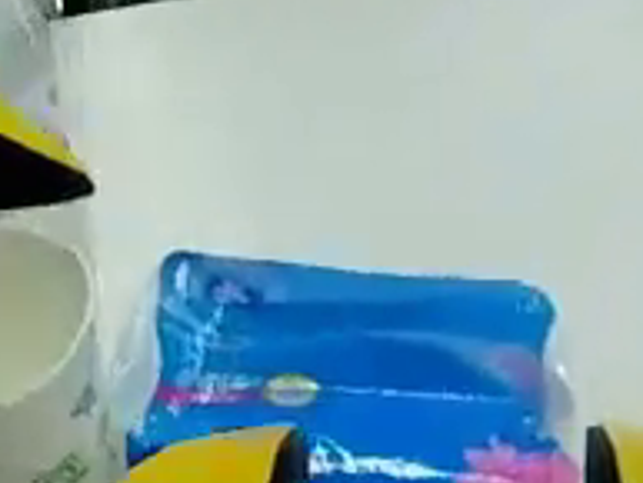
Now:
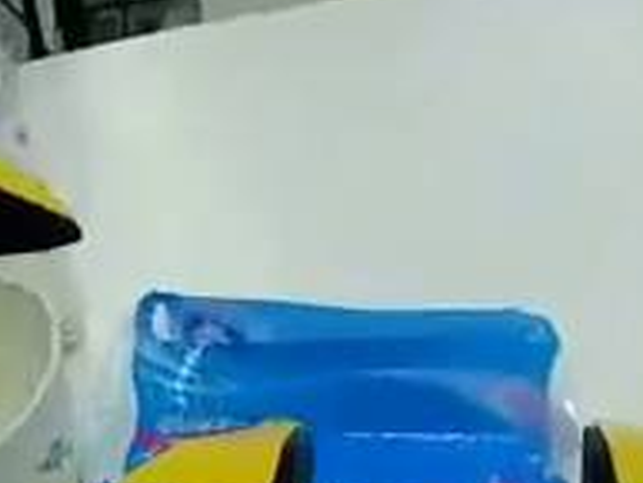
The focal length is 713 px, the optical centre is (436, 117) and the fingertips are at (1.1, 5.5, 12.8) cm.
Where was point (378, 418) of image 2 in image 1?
[381, 376]
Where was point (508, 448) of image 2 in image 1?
[504, 409]
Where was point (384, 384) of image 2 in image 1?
[388, 345]
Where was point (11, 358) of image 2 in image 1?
[50, 307]
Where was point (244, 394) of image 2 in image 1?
[260, 350]
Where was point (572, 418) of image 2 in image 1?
[564, 382]
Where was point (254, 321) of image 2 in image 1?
[272, 282]
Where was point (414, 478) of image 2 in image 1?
[416, 432]
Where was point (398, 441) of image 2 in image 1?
[400, 398]
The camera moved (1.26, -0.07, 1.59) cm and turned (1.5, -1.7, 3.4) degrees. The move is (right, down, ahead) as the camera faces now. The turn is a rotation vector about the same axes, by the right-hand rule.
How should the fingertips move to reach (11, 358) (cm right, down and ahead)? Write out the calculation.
In image 1: (50, 307)
Lens distortion: too large to triangulate
Depth: about 16.0 cm
Right of the camera: about -11.6 cm
Down from the camera: about 6.5 cm
From the fingertips = (right, down, depth) - fingertips = (-11.6, 6.5, 16.0) - (1.1, 5.5, 12.8) = (-12.7, 1.0, 3.2) cm
Would the fingertips close on that exact spot? no
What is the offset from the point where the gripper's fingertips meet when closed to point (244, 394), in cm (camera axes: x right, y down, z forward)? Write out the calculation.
In image 1: (260, 350)
Lens distortion: too large to triangulate
Depth: about 18.6 cm
Right of the camera: about -5.5 cm
Down from the camera: about 7.9 cm
From the fingertips = (right, down, depth) - fingertips = (-5.5, 7.9, 18.6) - (1.1, 5.5, 12.8) = (-6.6, 2.4, 5.8) cm
Would the fingertips close on that exact spot? no
